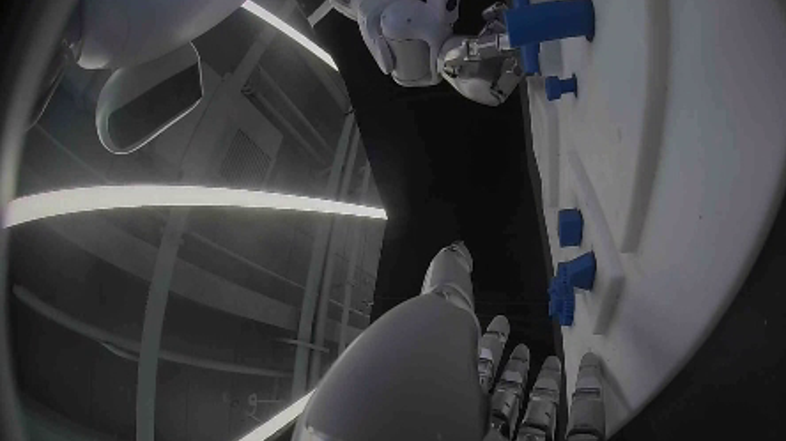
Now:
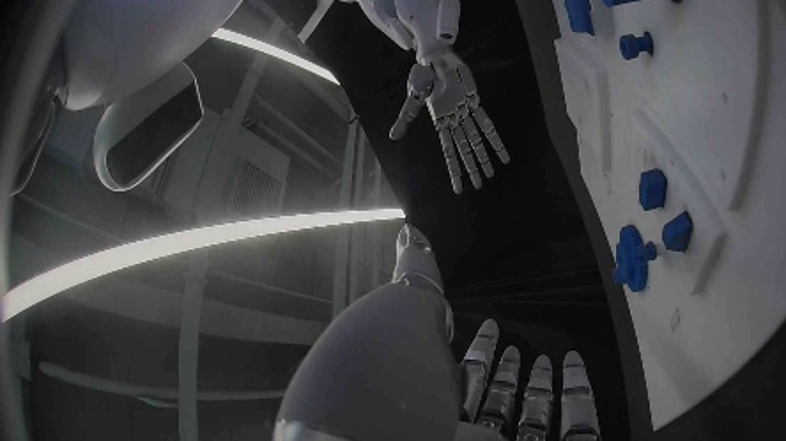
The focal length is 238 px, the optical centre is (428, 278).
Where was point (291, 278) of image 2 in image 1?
[267, 256]
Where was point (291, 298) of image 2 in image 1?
[264, 275]
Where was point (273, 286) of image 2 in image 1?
[248, 259]
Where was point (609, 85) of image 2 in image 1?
[559, 126]
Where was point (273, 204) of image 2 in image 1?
[260, 178]
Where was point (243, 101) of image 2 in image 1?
[246, 69]
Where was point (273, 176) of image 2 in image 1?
[264, 150]
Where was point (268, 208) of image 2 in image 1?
[254, 180]
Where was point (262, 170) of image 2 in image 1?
[254, 142]
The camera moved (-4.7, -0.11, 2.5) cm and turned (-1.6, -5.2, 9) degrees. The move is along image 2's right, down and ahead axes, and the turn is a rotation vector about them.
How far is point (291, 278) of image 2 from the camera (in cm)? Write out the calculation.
Match in image 1: (267, 256)
Lens distortion: too large to triangulate
Depth ≈ 241.1 cm
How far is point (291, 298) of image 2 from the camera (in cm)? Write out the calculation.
Match in image 1: (264, 275)
Lens distortion: too large to triangulate
Depth ≈ 239.9 cm
